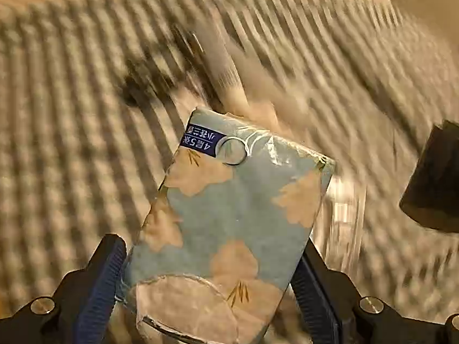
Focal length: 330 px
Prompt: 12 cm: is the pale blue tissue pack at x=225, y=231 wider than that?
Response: no

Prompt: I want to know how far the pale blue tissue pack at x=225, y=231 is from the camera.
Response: 10.3 cm

